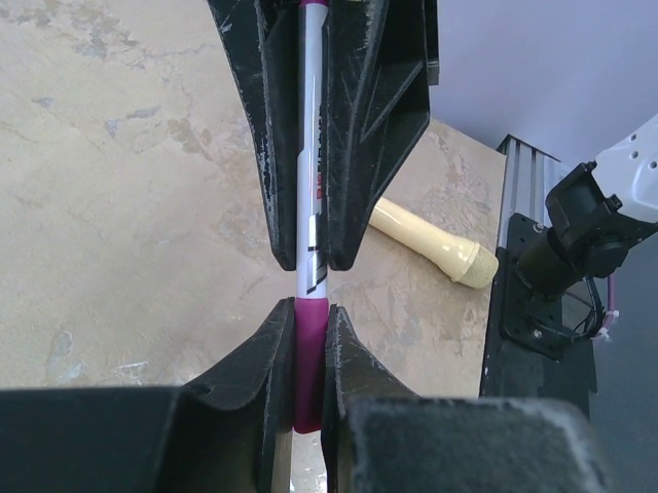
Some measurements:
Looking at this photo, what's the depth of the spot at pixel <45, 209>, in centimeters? ~34.6 cm.
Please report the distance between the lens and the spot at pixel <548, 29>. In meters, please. ~0.544 m.
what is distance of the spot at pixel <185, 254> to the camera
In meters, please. ~0.363 m.
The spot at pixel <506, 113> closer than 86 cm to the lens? Yes.
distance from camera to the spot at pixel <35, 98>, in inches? ~16.3 in.
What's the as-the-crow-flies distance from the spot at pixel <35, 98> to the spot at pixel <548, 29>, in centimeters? ~63.6 cm.
